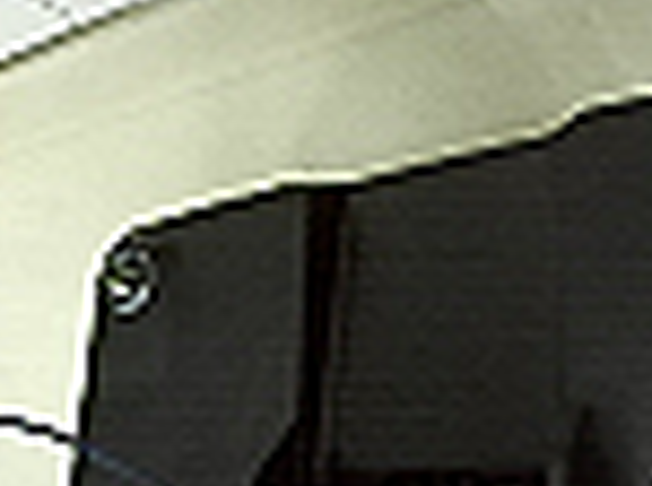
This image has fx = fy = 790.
**Question:** Depth to the surface at <560, 82>, please.
**Answer:** 78.6cm

**Question:** Is the surface at <586, 481> more than 100cm from where the picture was taken?
**Answer:** no

**Question:** I'd like the distance from the camera to the surface at <517, 65>.
**Answer:** 81.6cm

**Question:** Need the closer of the surface at <143, 472> and the surface at <595, 39> to the camera.
**Answer:** the surface at <143, 472>

**Question:** Roughly how far is the surface at <595, 39> from the surface at <395, 151> in the actual scene?
**Answer:** 23.8cm

**Question:** Which of the two, the surface at <395, 151> or the surface at <273, 403>, is further from the camera?
**Answer:** the surface at <395, 151>

